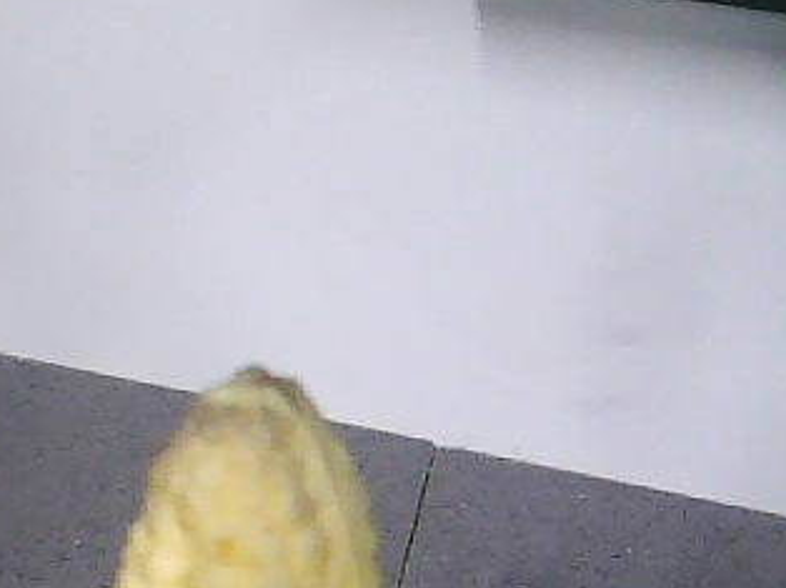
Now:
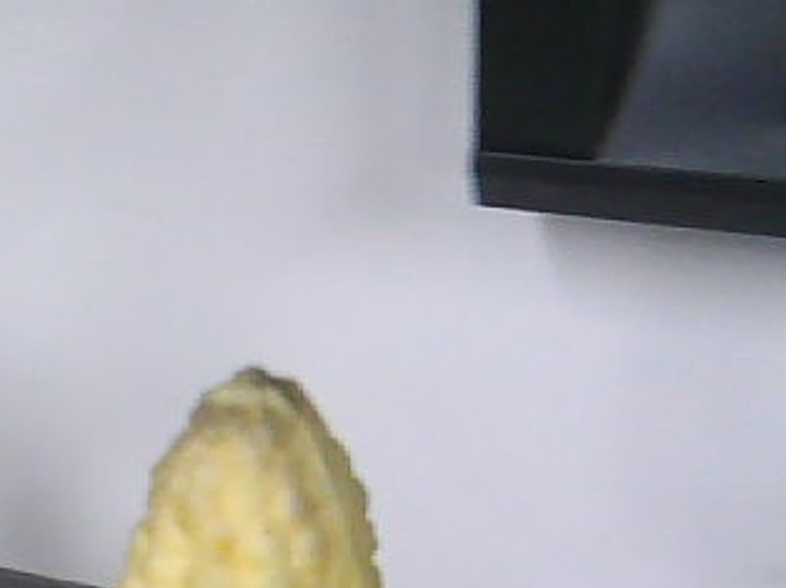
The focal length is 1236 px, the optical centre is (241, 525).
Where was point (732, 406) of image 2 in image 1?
[593, 180]
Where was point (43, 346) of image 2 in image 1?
[26, 112]
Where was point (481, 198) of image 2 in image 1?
out of view
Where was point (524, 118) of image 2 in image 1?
out of view
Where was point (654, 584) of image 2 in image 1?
[522, 346]
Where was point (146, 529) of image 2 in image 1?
moved
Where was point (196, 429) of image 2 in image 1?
moved
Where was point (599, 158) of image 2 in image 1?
out of view
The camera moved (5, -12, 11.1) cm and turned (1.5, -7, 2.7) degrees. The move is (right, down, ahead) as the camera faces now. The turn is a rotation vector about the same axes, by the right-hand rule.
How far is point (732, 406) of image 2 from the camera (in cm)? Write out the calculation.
Same point in image 1: (593, 180)
Lens distortion: small
Corrected for the turn = (593, 180) rotated by (-1.5, 7, -2.7) degrees = (743, 180)
Parallax in y = 180 − 406 = -226 px
Pixels from centre = 180 − 525 = -345 px
Depth = (focal length × move down − pixels from centre × move ahead) / parallax = (1236 × (-12) − (-345) × 11.1) / (-226) = (-14832 − (-3829.5)) / (-226) = -11002.5 / (-226) = 48.7 cm
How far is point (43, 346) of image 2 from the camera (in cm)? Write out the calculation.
Same point in image 1: (26, 112)
Lens distortion: small
Corrected for the turn = (26, 112) rotated by (-1.5, 7, -2.7) degrees = (162, 160)
Parallax in y = 160 − 346 = -186 px
Pixels from centre = 160 − 525 = -365 px
Depth = (focal length × move down − pixels from centre × move ahead) / parallax = (1236 × (-12) − (-365) × 11.1) / (-186) = (-14832 − (-4051.5)) / (-186) = -10780.5 / (-186) = 58.0 cm
